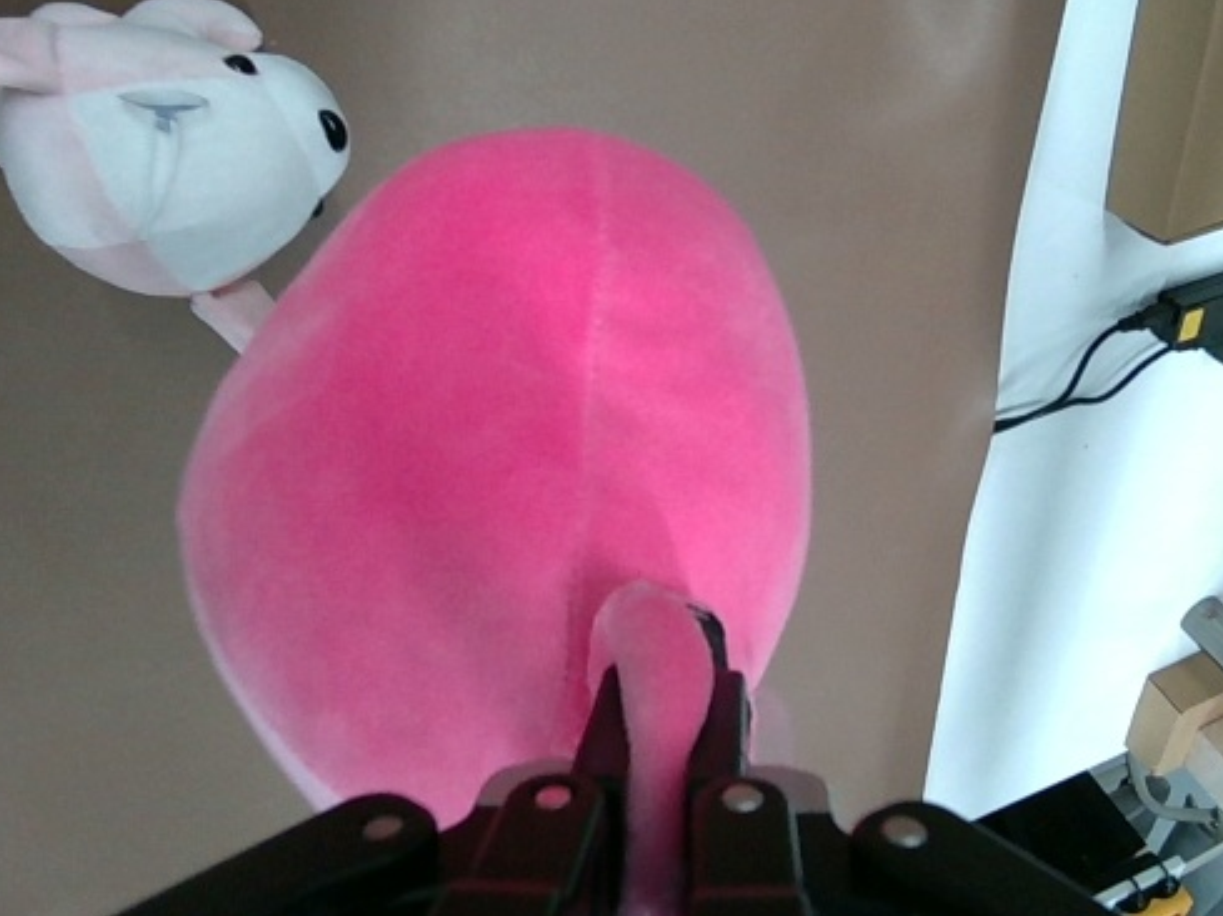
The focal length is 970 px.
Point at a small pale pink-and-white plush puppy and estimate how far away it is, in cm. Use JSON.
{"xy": [163, 151], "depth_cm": 32.8}
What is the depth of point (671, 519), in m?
0.181
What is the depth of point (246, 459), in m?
0.193
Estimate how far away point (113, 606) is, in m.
0.601
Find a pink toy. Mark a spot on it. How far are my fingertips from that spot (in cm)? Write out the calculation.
Where the fingertips would meet: pixel (674, 768), depth: about 16.4 cm
Pink toy: pixel (508, 434), depth: about 18.4 cm
Forward = object depth - fingertip depth = 18.4 - 16.4 = 2.0 cm
Right of the fingertips: about -3.3 cm
Down from the fingertips: about -5.6 cm
Total distance = sqrt(forward^2 + right^2 + down^2) = sqrt(2.0^2 + (-3.3)^2 + (-5.6)^2) = 6.8 cm
